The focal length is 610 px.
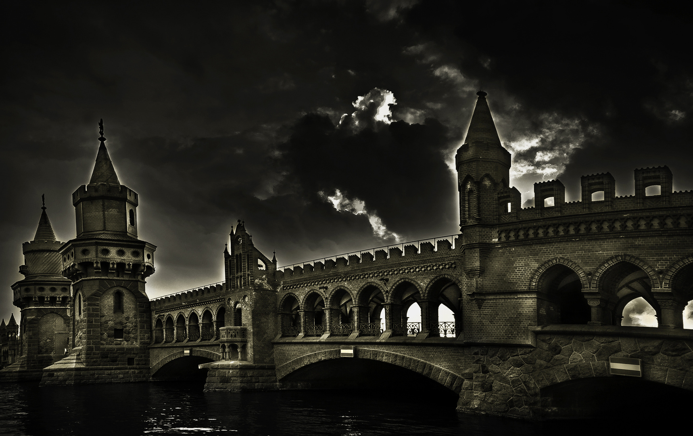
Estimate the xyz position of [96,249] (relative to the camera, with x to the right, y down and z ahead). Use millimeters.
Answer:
(-18768, 2378, 45562)

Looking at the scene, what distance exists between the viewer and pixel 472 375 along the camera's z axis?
22812 mm

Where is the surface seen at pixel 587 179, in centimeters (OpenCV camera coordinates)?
(829, -131, 2091)

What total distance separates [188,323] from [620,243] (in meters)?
32.6

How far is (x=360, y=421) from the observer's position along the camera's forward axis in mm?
22984

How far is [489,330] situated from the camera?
22.5m

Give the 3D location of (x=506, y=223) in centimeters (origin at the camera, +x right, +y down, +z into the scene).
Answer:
(601, 22, 2286)

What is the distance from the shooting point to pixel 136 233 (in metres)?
49.6

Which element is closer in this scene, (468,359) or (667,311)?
(667,311)

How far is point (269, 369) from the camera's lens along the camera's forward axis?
111 feet

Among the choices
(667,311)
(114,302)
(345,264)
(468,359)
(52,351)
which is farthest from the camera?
(52,351)

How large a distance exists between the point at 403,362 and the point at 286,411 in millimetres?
5437

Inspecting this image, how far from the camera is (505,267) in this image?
22641 mm

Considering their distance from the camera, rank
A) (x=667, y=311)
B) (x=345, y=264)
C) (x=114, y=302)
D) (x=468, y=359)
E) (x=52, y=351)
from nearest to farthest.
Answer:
1. (x=667, y=311)
2. (x=468, y=359)
3. (x=345, y=264)
4. (x=114, y=302)
5. (x=52, y=351)

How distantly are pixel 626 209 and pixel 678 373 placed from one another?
5.32 metres

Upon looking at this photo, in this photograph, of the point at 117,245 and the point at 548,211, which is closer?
the point at 548,211

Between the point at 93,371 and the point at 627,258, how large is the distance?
124 ft

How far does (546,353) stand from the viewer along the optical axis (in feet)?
68.6

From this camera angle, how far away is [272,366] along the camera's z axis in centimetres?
3388

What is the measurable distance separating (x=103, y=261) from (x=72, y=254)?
9.30ft

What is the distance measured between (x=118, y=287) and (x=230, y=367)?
17529 millimetres

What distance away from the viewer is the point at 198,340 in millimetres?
41562

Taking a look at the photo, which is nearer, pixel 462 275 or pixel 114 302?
pixel 462 275
